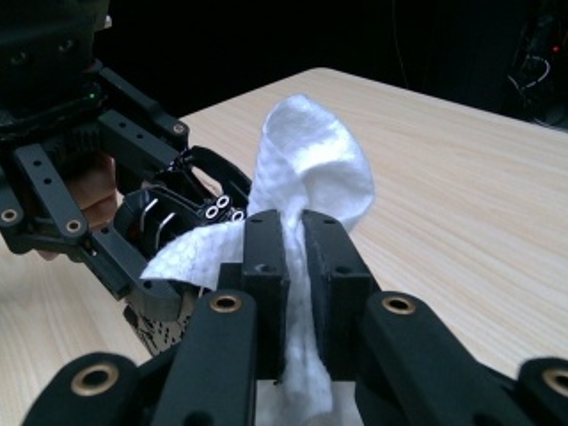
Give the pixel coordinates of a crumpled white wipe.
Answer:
(309, 160)

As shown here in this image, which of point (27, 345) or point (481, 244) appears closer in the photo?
point (27, 345)

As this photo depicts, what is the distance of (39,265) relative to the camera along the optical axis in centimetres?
31.4

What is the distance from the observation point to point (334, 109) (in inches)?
20.76

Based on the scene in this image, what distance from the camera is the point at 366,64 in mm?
1290

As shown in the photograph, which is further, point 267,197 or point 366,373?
point 267,197

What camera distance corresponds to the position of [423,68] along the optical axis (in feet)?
4.969

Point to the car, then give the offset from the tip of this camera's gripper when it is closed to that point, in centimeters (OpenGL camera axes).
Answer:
[176, 205], offset (-4.0, 1.0, -3.3)

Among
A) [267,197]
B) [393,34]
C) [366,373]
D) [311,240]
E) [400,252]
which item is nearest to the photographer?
[366,373]

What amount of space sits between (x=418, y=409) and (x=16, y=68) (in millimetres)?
173

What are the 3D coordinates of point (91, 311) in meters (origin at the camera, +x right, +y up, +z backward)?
(-0.143, -0.073, -0.274)

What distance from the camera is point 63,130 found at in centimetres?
16.5

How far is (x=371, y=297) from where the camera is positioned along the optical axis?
7.2 cm

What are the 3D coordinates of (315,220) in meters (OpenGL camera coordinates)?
(0.008, -0.002, -0.100)

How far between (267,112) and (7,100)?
40.4cm

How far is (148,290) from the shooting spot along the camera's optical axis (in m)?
0.133

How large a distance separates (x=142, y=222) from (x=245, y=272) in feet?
0.273

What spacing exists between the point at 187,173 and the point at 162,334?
0.068 meters

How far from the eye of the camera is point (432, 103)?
52.4cm
